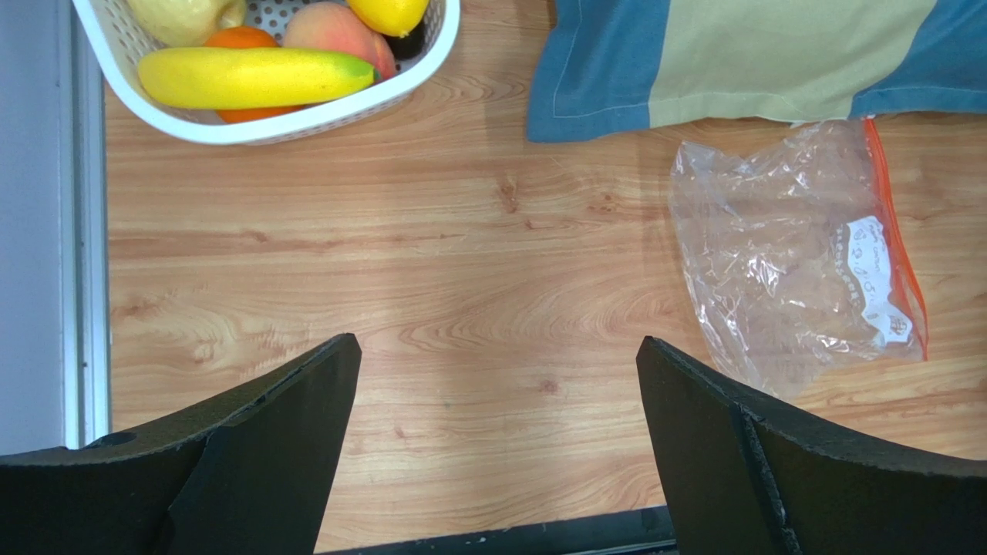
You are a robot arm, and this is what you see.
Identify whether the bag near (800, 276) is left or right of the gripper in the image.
That's right.

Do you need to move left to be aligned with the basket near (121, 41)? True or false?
true

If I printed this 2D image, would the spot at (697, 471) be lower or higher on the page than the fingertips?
In the 2D image, the spot at (697, 471) appears lower than the fingertips.

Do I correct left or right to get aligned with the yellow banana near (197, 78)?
left

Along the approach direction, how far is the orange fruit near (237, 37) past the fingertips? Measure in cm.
26.9 cm forward.

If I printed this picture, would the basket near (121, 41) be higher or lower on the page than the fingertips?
In the picture, the basket near (121, 41) appears higher than the fingertips.

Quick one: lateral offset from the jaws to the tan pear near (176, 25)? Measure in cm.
Approximately 22.8 cm to the left.

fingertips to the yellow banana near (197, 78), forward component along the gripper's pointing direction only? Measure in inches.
Approx. 8.2 in.

